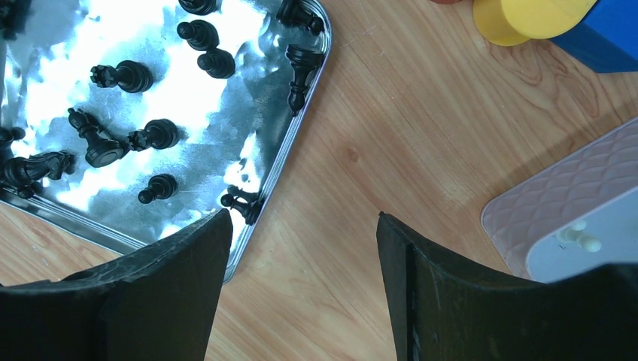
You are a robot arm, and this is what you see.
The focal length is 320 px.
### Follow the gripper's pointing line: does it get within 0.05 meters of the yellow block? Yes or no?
no

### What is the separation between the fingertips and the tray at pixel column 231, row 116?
0.079 meters

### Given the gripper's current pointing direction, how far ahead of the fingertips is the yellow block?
0.058 meters

